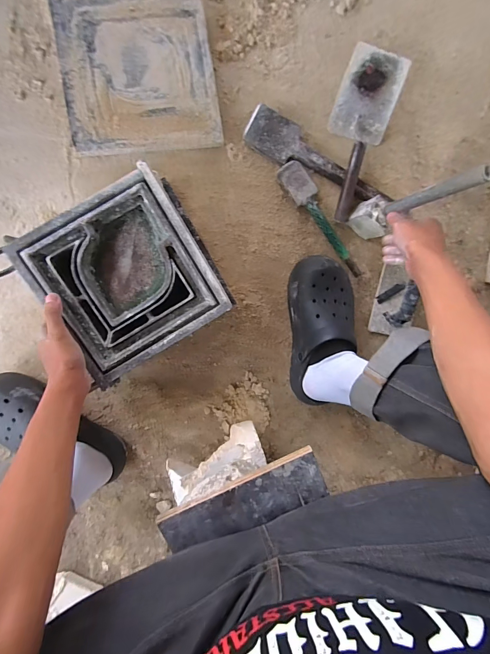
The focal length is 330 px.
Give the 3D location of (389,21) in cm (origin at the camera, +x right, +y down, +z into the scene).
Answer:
(27.4, -58.1, 62.6)

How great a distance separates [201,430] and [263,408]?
0.13 metres

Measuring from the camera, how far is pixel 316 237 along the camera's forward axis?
2.055ft

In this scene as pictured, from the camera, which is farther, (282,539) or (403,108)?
(403,108)

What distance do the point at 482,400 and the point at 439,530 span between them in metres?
0.13

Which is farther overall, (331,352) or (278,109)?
(278,109)

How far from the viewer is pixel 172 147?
0.56m

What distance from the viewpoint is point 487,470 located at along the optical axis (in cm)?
29.1

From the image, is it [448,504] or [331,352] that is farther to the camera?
[331,352]

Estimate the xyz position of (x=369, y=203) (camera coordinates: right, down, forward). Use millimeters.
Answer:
(216, -214, 571)

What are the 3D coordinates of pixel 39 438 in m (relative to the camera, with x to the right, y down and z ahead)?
(-0.226, 0.123, 0.356)

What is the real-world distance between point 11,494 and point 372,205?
2.064 ft

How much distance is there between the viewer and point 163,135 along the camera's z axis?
55.6cm

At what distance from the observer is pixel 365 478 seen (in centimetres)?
70.1

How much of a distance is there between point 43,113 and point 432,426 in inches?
30.30

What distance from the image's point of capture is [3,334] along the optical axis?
22.85 inches

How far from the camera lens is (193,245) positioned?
0.47m

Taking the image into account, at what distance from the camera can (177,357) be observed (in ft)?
2.04

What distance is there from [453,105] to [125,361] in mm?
777

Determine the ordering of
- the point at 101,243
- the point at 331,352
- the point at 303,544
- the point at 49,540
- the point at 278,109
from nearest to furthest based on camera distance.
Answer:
1. the point at 49,540
2. the point at 303,544
3. the point at 101,243
4. the point at 331,352
5. the point at 278,109

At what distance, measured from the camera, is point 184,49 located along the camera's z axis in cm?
55.7

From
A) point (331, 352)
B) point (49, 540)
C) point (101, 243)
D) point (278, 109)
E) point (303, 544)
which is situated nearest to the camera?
point (49, 540)

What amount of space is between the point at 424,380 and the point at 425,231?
0.672 ft
